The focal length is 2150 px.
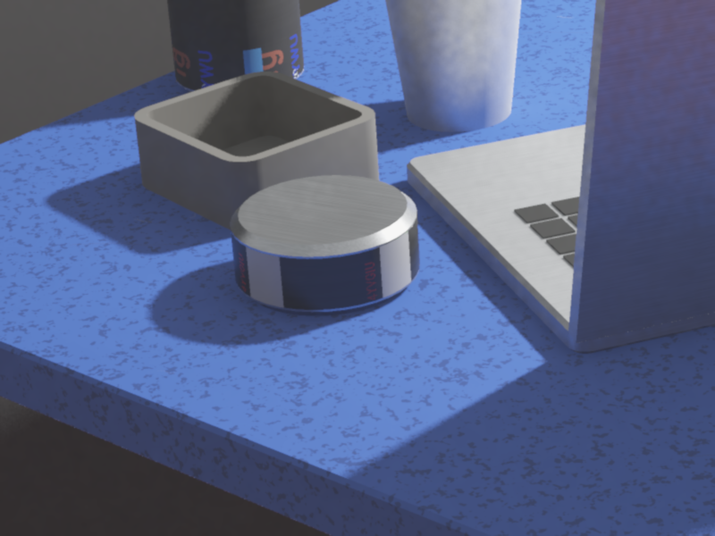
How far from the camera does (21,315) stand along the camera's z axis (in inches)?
38.36

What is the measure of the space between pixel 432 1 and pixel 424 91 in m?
0.05

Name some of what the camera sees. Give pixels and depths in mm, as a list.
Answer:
- tray [249, 130]: 1139 mm

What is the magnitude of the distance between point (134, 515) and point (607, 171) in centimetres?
97.4

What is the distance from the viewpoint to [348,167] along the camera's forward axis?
41.85 inches

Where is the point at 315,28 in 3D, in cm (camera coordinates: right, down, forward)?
(-2.6, -14.6, 130.8)

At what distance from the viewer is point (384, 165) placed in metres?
1.10

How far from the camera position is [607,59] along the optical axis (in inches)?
32.07

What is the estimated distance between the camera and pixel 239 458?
86.4 cm

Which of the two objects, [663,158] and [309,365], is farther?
[309,365]

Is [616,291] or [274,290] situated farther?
[274,290]

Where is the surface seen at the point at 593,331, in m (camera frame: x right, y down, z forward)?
(0.098, 0.027, 0.897)

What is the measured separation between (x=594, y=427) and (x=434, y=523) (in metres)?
0.09

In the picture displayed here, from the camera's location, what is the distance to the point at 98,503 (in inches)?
67.46

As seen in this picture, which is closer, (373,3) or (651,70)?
(651,70)

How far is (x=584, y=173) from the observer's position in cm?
85.1

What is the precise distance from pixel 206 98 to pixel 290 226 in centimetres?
17.8

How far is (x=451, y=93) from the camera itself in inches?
44.41
